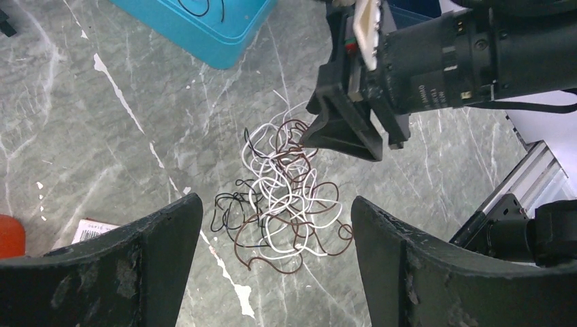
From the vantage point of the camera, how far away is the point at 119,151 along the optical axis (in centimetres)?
29.9

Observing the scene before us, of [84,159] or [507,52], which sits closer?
[507,52]

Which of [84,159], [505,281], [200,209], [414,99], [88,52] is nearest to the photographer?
[505,281]

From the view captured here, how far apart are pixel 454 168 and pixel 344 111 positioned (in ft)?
1.26

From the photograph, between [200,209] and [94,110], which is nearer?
[200,209]

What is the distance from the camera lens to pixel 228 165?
0.34 meters

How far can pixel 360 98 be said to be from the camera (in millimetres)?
172

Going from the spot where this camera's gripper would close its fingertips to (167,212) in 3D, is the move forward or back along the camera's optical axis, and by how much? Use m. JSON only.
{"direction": "back", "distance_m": 0.038}

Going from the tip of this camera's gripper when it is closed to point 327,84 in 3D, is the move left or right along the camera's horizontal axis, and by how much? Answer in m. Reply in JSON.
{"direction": "right", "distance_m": 0.029}

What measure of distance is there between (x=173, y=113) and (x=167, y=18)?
0.10m

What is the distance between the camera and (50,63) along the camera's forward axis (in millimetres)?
294

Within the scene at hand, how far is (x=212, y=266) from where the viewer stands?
1.003 feet

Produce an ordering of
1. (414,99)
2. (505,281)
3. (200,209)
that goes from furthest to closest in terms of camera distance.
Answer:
(414,99) > (200,209) > (505,281)

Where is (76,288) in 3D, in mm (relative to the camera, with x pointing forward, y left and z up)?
(61, 44, -26)

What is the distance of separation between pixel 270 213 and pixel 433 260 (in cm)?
28.1

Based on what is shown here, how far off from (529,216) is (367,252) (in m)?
0.57

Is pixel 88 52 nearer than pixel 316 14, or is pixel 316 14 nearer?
pixel 88 52

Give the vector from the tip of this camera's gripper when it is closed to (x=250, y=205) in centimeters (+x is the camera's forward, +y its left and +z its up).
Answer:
(18.8, 3.6, -2.8)

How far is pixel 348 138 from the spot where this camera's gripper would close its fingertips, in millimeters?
115

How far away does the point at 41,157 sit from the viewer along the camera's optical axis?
273 millimetres

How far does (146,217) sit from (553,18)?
8.11 inches

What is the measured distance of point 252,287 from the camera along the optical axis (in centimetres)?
31.6

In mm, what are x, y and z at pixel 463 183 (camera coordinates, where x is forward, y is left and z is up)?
(483, -290, -30)

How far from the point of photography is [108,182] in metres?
0.29

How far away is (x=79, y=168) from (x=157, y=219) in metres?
0.24

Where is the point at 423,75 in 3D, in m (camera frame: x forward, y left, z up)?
(0.177, -0.083, 0.055)

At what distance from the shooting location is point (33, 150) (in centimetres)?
27.1
